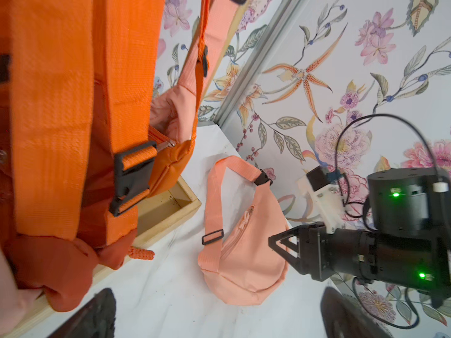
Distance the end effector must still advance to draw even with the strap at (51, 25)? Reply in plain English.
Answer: For the fingertips to be even with the strap at (51, 25), the arm must advance 5.1 cm.
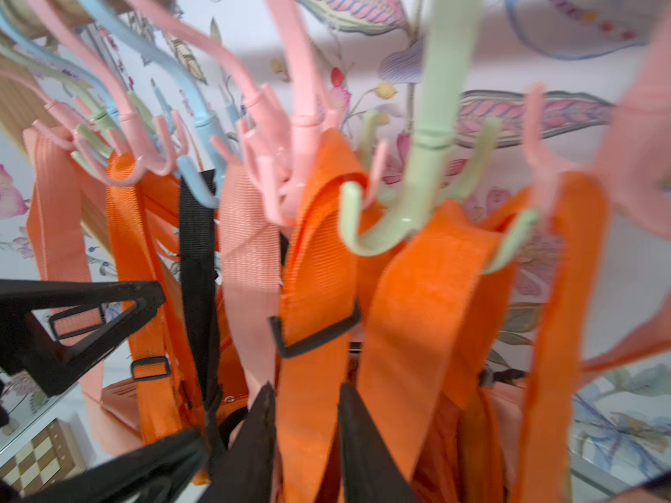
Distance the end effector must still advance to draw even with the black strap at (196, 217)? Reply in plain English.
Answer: For the fingertips to be even with the black strap at (196, 217), the arm must advance 12.1 cm.
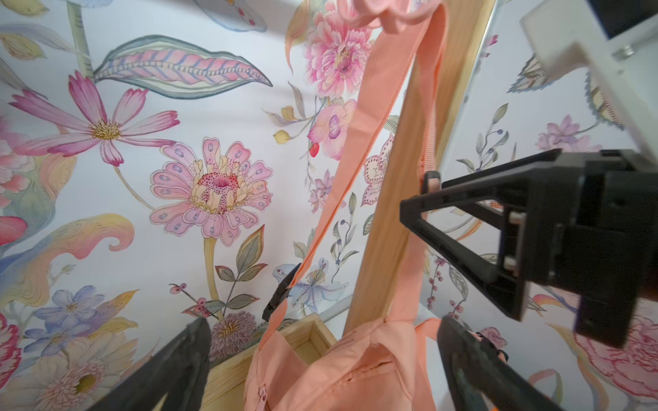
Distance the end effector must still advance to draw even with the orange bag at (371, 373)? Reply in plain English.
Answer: For the fingertips to be even with the orange bag at (371, 373), the arm must advance 7.7 cm.
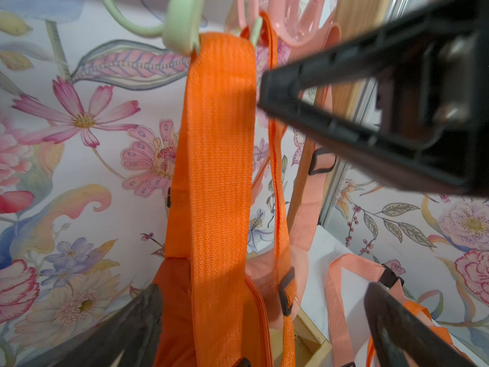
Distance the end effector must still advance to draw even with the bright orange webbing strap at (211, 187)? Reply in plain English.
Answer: For the fingertips to be even with the bright orange webbing strap at (211, 187), the arm must advance 3.8 cm.
